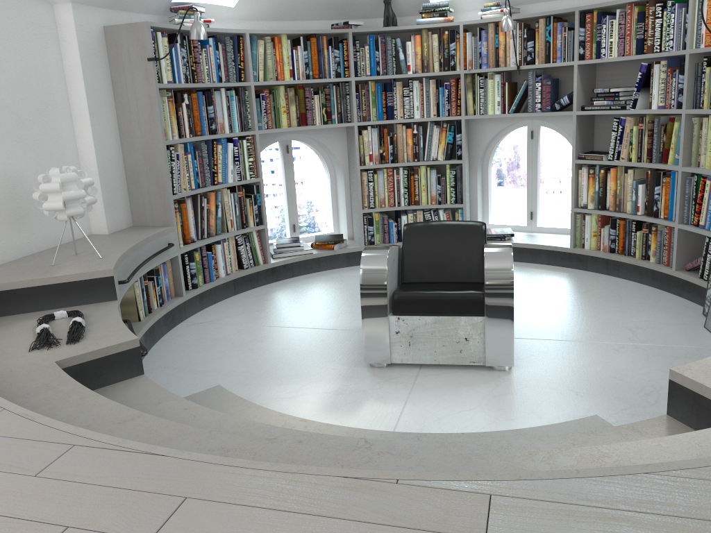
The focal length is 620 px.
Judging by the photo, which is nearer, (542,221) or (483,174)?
(483,174)

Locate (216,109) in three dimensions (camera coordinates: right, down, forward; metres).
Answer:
(-1.06, -1.07, 4.72)

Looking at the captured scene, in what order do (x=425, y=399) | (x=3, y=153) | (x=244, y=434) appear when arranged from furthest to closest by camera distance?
(x=3, y=153), (x=425, y=399), (x=244, y=434)

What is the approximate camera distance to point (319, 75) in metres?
5.23

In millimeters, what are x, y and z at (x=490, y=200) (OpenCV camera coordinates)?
(4050, -1435, 18459)

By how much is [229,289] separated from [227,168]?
3.12ft

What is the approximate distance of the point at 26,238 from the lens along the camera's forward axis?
366 centimetres

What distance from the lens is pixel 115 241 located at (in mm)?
3927

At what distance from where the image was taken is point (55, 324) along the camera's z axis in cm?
295

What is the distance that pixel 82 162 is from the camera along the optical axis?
161 inches

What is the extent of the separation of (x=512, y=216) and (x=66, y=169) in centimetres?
2646

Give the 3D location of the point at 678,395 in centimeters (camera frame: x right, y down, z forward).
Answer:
(110, 50, 209)

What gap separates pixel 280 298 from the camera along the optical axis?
4812 millimetres

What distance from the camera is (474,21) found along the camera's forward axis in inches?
200

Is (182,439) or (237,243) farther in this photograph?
(237,243)

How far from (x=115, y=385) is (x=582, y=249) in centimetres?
379

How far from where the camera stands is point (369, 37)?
5246mm

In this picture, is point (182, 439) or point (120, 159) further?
point (120, 159)

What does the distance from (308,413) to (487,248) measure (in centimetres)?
128

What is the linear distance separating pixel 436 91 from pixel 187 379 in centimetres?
330

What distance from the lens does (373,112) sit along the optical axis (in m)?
5.41

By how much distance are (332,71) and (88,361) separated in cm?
344

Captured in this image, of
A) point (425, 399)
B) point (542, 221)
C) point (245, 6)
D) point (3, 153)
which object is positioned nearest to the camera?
point (425, 399)
